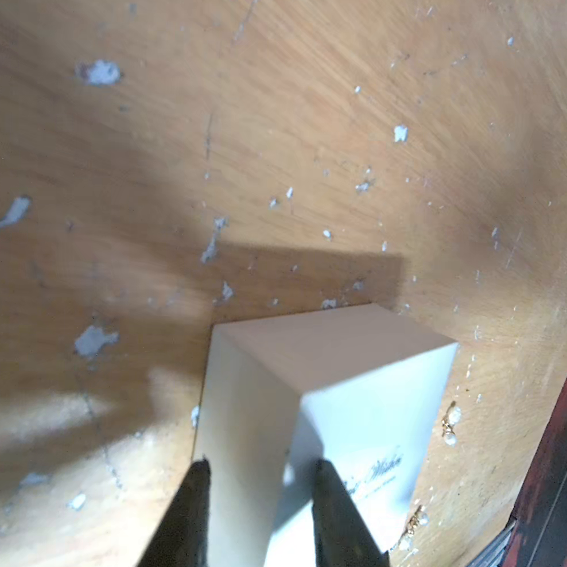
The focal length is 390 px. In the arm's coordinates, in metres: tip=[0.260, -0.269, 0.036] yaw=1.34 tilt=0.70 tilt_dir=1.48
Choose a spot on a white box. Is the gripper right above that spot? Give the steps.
White box: at (314, 376)
Going straight down, the gripper lands at: (248, 475)
Error right in the picture ≈ 0.015 m
Error up in the picture ≈ 0.025 m
Picture right, in the arm's axes = (cos(yaw), sin(yaw)) = (cos(1.34), sin(1.34)) = (0.229, 0.973)
Picture up, in the arm's axes = (-sin(yaw), cos(yaw)) = (-0.973, 0.229)
Move = error right × picture right + error up × picture up = 0.015 × (0.229, 0.973) + 0.025 × (-0.973, 0.229) = (-0.021, 0.020) m
New position = tip + move = (0.260, -0.269) + (-0.021, 0.020) = (0.239, -0.249) m
Length of the move = √((-0.021)² + 0.020²) = 0.029 m
Lined up (within 0.02 m)? 0.029 ≥ 0.02, so no
